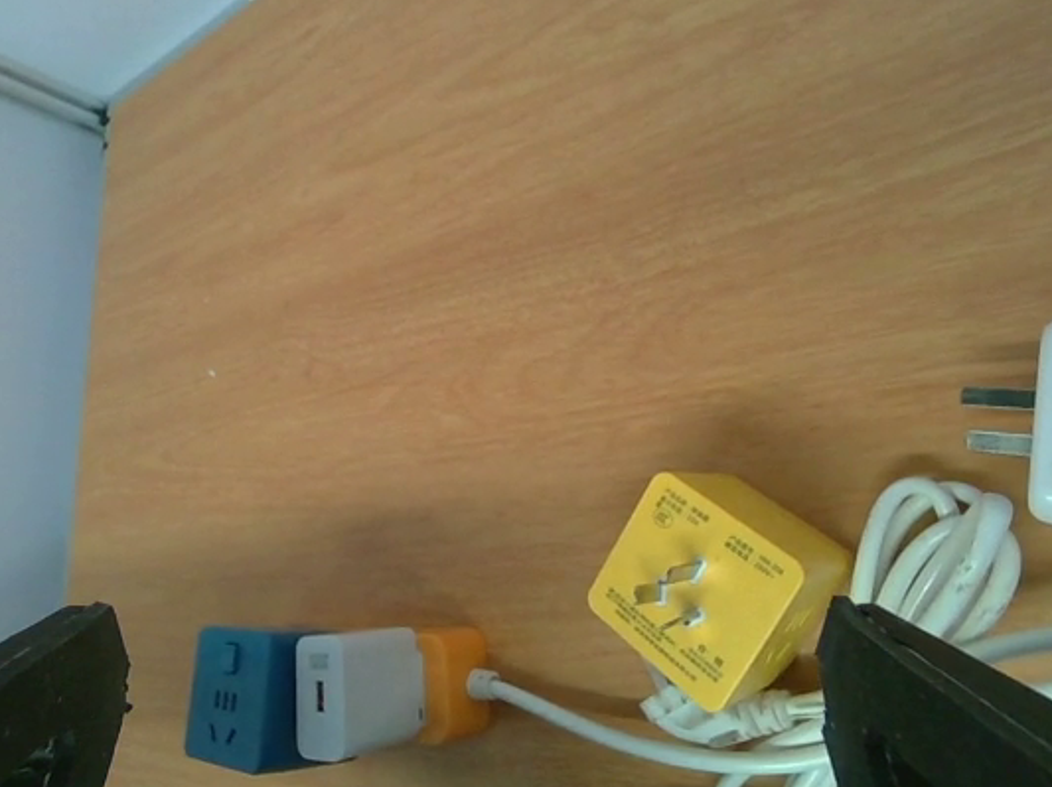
**If this photo were rotated 180 degrees, which side would the white adapter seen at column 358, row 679 be on, left or right?**
right

**Would someone who claims the blue cube socket lies left of the image centre be mistaken?**
no

